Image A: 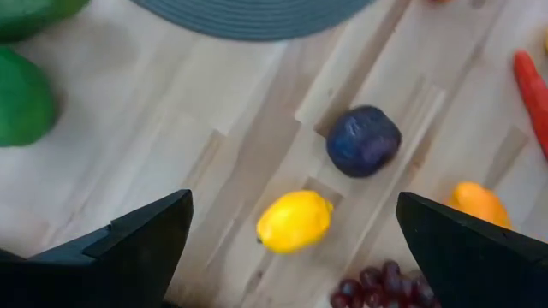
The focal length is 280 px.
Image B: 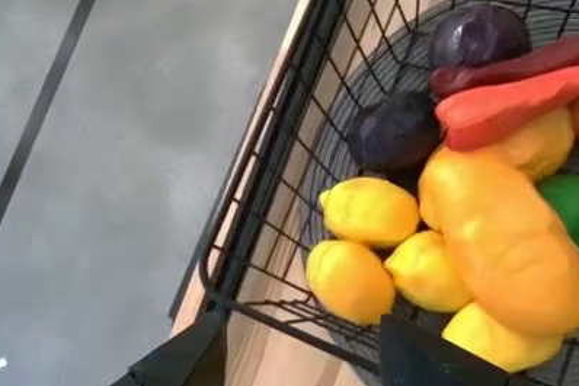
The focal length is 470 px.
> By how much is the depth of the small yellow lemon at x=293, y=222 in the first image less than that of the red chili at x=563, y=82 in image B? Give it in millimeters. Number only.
36
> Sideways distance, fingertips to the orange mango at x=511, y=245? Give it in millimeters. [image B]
right by 116
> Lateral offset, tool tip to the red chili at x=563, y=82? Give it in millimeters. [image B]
right by 156
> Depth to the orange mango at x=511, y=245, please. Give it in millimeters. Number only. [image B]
244
